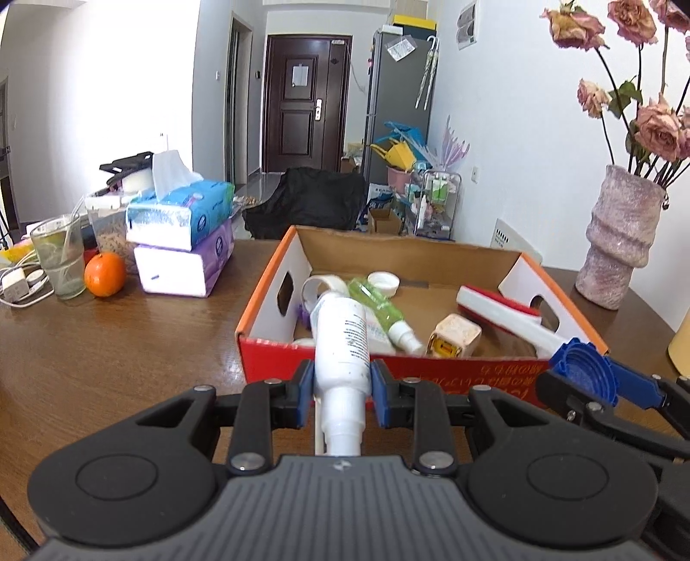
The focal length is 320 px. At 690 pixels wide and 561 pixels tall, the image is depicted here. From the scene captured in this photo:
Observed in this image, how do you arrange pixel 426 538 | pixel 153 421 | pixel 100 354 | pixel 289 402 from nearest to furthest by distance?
pixel 426 538, pixel 153 421, pixel 289 402, pixel 100 354

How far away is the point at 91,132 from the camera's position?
2002 mm

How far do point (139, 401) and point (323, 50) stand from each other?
465.0cm

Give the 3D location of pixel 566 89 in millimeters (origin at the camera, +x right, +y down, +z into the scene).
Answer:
(787, -701, 773)

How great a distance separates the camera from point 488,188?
1481 millimetres

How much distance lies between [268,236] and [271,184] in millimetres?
2616

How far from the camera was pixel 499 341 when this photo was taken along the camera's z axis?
33.7 centimetres

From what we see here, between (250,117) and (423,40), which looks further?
(250,117)

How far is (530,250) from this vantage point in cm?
109.6

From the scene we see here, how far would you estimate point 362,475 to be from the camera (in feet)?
0.180

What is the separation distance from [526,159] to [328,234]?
1.157m

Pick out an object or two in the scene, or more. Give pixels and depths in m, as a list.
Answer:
- desk (108, 367): 0.254 m

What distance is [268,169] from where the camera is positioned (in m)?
4.358

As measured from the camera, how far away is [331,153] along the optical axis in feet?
13.987

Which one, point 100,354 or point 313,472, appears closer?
point 313,472

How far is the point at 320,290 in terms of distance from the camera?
0.324m

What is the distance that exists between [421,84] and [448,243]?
2672mm

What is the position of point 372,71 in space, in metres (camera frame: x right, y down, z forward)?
(0.251, -1.884, 2.345)
